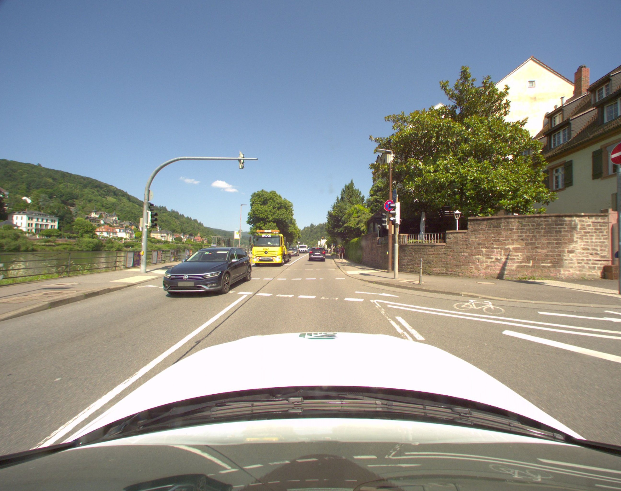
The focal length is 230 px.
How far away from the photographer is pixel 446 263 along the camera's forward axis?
1026 centimetres

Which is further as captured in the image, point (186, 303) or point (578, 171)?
point (578, 171)

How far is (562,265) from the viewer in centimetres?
851

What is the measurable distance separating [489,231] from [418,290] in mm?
4572

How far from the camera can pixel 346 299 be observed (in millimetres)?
6444

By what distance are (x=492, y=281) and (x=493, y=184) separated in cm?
421

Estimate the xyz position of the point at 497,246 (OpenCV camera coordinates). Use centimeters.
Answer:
(725, 9, 925)

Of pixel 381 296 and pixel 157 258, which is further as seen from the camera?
pixel 157 258

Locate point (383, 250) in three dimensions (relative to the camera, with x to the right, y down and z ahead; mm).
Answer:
(4116, 377, 13906)

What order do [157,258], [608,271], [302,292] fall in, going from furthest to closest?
[157,258] > [608,271] > [302,292]

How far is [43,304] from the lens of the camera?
225 inches

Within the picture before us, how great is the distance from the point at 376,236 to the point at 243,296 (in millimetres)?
12112

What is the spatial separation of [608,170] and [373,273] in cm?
1248

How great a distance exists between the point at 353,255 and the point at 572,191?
16394 mm

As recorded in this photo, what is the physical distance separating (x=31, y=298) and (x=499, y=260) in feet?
50.0

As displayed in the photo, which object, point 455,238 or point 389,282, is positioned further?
point 455,238

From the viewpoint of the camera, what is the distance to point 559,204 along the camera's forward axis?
13.8 m

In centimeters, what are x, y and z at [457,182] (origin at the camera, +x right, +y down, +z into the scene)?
(643, -274, 1046)

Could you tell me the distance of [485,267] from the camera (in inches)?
371

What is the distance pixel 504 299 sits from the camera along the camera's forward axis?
6.12 m

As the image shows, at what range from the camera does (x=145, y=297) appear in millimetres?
7096

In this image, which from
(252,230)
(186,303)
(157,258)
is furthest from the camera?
(252,230)

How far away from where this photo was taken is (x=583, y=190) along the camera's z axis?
12.4 m
